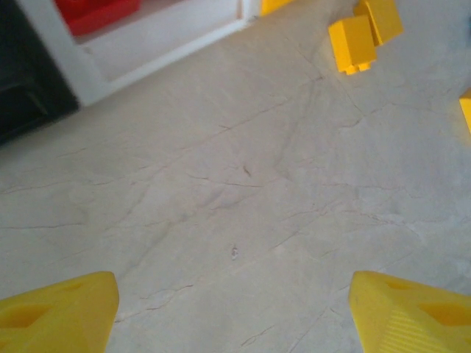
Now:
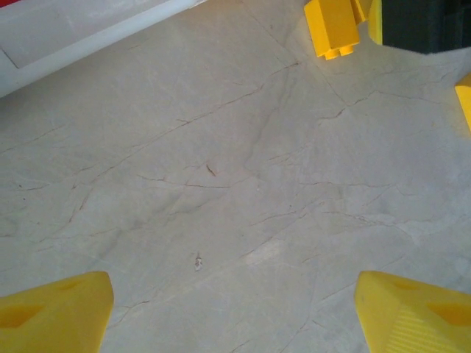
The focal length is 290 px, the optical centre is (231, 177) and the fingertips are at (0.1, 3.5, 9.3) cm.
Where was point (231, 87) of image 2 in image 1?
[265, 98]
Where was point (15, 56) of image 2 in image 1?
[107, 71]
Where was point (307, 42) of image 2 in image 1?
[330, 59]
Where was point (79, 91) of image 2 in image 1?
[141, 100]
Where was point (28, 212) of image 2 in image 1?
[96, 203]
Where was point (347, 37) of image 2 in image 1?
[366, 55]
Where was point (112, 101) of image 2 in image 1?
[167, 109]
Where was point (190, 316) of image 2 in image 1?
[226, 300]
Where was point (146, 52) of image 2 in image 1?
[195, 67]
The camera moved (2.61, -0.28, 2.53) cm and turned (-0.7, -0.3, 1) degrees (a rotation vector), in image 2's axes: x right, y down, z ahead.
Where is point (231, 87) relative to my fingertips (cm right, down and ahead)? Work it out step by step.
Same point in image 1: (265, 98)
Lens distortion: small
With the camera's turn undone = (265, 98) rotated by (0.7, 0.3, -1) degrees = (265, 94)
Disparity in x = 265 - 231 = 34 px
Pixels from centre = 265 - 231 = 34 px
Depth = (focal length * move right - pixels from centre * move ahead) / disparity = (290 * 2.61 - 34 * 2.53) / 34 = (756.9 - 86.02) / 34 = 670.88 / 34 = 19.7 cm
Right of the camera = (x - centre x) * depth / focal length = (231 - 231) * 19.7 / 290 = 0.0 cm
Down from the camera = (y - centre y) * depth / focal length = (87 - 177) * 19.7 / 290 = -6.1 cm
From the fingertips = (right, down, depth) - fingertips = (0.0, -6.1, 19.7) - (0.1, 3.5, 9.3) = (-0.1, -9.6, 10.4) cm
Would closing now pinch that exact spot? no
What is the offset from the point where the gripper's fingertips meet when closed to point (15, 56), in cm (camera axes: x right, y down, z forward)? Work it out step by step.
Same point in image 1: (107, 71)
Lens distortion: small
With the camera's turn undone = (107, 71) rotated by (0.7, 0.3, -1) degrees = (106, 69)
Disparity in x = 106 - 15 = 91 px
Pixels from centre = 106 - 231 = -125 px
Depth = (focal length * move right - pixels from centre * move ahead) / disparity = (290 * 2.61 - (-125) * 2.53) / 91 = (756.9 - (-316.25)) / 91 = 1073.15 / 91 = 11.8 cm
Right of the camera = (x - centre x) * depth / focal length = (15 - 231) * 11.8 / 290 = -8.8 cm
Down from the camera = (y - centre y) * depth / focal length = (56 - 177) * 11.8 / 290 = -4.9 cm
From the fingertips = (right, down, depth) - fingertips = (-8.8, -4.9, 11.8) - (0.1, 3.5, 9.3) = (-8.9, -8.4, 2.5) cm
Would closing now pinch that exact spot? no
